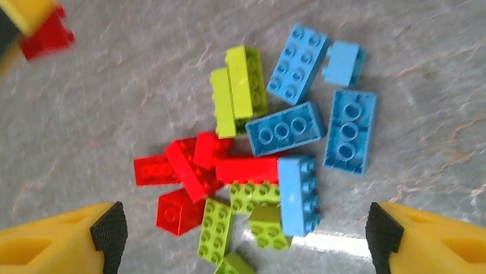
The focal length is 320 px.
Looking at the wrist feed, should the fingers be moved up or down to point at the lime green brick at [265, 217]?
down
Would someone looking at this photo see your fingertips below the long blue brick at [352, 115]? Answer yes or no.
Yes.
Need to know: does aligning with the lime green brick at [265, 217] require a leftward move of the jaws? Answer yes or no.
No.
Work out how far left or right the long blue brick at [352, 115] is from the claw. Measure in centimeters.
right 8.5
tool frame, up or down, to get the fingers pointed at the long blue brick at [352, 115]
down
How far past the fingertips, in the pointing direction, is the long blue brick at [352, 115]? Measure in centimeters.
15.2
